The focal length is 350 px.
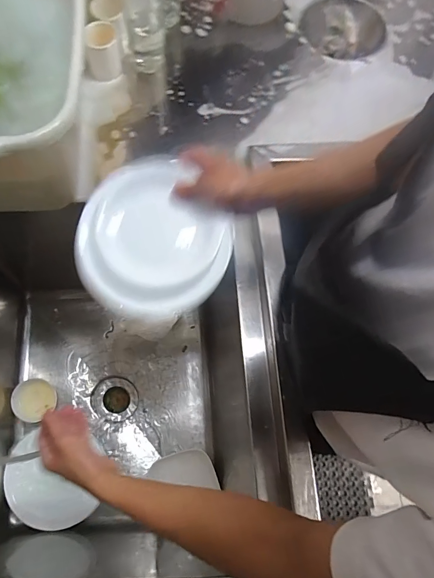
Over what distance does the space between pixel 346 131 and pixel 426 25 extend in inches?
11.37

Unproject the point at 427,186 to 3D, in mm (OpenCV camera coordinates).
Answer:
(123, -55, 256)

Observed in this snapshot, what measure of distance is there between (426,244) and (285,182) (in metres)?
0.286

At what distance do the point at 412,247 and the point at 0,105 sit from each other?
61.7 centimetres

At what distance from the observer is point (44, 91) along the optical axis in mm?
603

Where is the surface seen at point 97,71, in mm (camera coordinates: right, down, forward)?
(-243, -395, 737)

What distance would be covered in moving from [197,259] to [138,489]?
1.070 feet

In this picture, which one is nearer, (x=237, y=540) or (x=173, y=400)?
(x=237, y=540)

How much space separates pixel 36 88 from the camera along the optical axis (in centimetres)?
59.7

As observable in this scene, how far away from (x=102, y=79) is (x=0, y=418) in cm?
77.6

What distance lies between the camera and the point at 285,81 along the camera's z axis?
2.689 feet

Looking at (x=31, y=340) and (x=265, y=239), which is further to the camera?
(x=31, y=340)

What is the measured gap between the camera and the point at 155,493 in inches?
14.14

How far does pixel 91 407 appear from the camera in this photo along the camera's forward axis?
803 mm

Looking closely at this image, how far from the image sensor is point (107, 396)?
2.709ft

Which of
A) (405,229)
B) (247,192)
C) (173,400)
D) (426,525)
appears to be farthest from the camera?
(173,400)

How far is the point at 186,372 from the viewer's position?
2.914 feet

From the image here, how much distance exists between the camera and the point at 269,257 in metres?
0.626

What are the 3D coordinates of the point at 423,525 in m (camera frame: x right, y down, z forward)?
(0.116, 0.138, 0.195)

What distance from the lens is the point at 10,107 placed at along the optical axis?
57.3cm

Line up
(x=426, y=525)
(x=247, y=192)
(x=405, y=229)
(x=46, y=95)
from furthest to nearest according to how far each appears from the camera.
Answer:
(x=46, y=95) → (x=247, y=192) → (x=405, y=229) → (x=426, y=525)

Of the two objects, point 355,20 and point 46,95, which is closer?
point 46,95

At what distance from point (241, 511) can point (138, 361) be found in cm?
61.0
